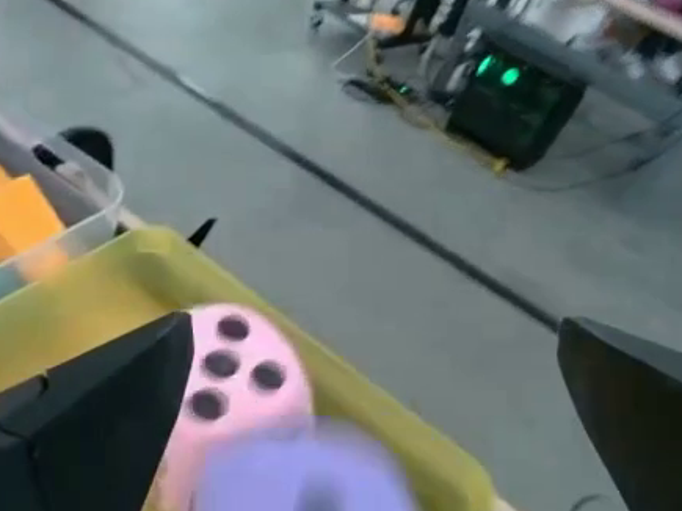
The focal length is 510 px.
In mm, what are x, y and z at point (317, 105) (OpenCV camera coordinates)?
(-115, -730, 2474)

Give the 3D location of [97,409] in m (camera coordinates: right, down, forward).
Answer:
(-0.035, 0.022, 0.072)

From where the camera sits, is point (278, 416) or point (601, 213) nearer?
point (278, 416)

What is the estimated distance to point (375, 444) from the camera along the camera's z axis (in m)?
0.298

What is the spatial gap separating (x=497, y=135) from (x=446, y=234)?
844 mm

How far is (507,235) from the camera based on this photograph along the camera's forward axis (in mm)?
2166

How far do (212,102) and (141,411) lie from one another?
7.588 feet

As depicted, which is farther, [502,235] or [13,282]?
[502,235]

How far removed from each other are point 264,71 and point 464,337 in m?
1.701

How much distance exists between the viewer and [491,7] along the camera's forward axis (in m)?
2.604

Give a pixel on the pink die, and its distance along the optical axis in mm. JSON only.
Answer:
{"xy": [234, 375], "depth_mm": 244}

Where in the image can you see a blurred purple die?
[301,482]

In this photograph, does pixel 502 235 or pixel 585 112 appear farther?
pixel 585 112

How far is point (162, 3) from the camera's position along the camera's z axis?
9.208ft

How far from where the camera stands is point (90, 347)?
314 millimetres

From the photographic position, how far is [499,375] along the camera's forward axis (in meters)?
1.601

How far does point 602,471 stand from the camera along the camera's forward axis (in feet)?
4.789

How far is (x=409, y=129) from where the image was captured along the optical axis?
2575 millimetres

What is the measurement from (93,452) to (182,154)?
1981mm
